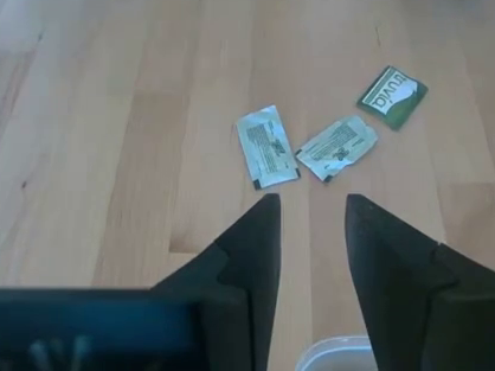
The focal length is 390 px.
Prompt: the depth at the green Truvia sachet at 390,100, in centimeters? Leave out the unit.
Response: 31.1

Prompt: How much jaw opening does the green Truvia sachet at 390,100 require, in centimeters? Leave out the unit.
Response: 3.9

